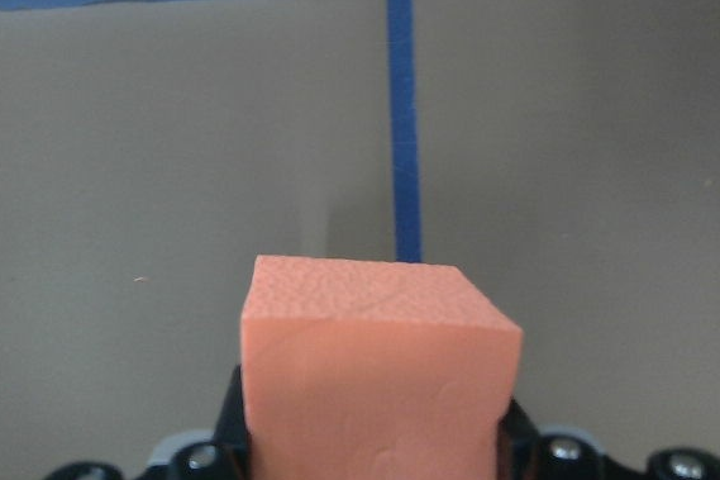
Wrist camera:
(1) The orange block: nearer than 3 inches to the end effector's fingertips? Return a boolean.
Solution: True
